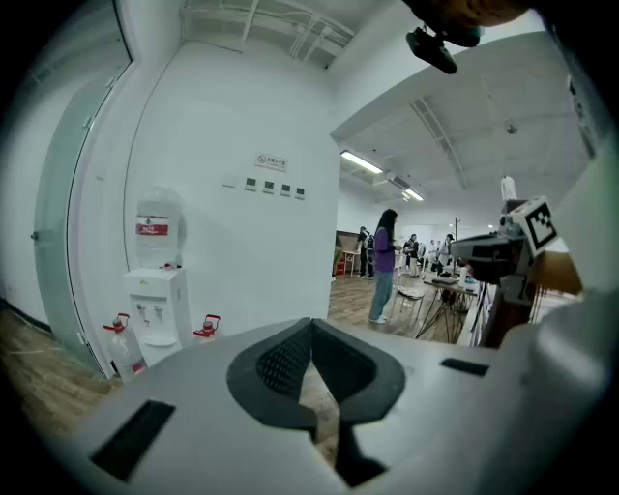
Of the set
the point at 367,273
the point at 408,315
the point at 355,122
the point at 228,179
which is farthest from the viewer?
the point at 367,273

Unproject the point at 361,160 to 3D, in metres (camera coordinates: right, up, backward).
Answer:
(1.187, 2.018, -2.967)

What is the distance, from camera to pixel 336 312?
2149mm

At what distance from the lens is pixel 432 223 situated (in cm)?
452.0

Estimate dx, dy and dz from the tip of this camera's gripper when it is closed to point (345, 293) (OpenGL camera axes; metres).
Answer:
(0.769, -0.937, -2.901)

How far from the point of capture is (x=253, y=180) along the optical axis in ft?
3.242

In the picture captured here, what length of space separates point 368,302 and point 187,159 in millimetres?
3167

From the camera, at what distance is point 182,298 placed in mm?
720

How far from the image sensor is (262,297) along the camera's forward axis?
109.7 cm

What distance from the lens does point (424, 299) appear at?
2.725 metres

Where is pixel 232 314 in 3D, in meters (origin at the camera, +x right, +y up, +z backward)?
(-0.590, -0.517, -0.989)

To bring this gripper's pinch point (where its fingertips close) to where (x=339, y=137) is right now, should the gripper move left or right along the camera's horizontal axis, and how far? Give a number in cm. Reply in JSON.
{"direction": "right", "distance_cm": 31.2}

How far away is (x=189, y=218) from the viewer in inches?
31.58

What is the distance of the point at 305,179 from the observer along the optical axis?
46.66 inches

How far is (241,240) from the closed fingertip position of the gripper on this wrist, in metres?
1.016

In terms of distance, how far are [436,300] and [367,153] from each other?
13.642 feet

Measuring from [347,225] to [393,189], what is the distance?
2.170 m

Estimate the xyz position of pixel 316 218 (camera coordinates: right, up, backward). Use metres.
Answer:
(0.063, 0.261, -1.273)

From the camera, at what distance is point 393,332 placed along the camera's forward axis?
5.281 ft

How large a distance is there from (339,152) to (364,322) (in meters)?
2.178

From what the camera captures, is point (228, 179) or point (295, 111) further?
point (295, 111)

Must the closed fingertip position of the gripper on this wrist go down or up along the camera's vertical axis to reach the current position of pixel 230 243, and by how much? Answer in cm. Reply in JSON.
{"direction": "up", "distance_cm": 8.4}

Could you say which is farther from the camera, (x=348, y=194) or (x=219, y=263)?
(x=348, y=194)

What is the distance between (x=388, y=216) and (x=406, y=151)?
9.751 feet

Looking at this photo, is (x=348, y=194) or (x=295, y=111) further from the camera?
(x=348, y=194)

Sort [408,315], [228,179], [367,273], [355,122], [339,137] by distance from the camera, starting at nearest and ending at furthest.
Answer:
[228,179]
[355,122]
[339,137]
[408,315]
[367,273]

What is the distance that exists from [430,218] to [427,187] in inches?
47.75
